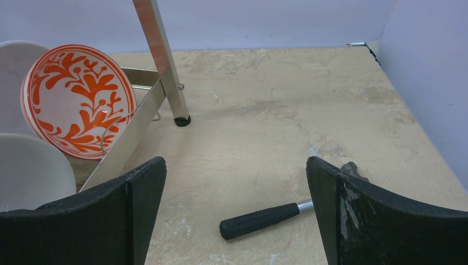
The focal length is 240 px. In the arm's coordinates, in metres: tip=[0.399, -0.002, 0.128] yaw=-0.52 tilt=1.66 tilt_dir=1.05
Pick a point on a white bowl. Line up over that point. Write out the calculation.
White bowl: pixel (38, 182)
Spot straight below the gripper: (242, 232)
Offset right in the image ≈ -0.161 m
Offset up in the image ≈ 0.011 m
Image right, in the arm's axes = (cos(yaw), sin(yaw)) = (cos(-0.52), sin(-0.52)) = (0.868, -0.497)
Image up, in the arm's axes = (-sin(yaw), cos(yaw)) = (0.497, 0.868)
Move = offset right * image right + offset up * image up = -0.161 * (0.868, -0.497) + 0.011 * (0.497, 0.868) = (-0.134, 0.090) m
Goal = tip + move = (0.399, -0.002) + (-0.134, 0.090) = (0.265, 0.088) m
Distance to move = sqrt((-0.134)^2 + 0.090^2) = 0.161 m
Already lined up (within 0.02 m)? 0.161 >= 0.02, so no
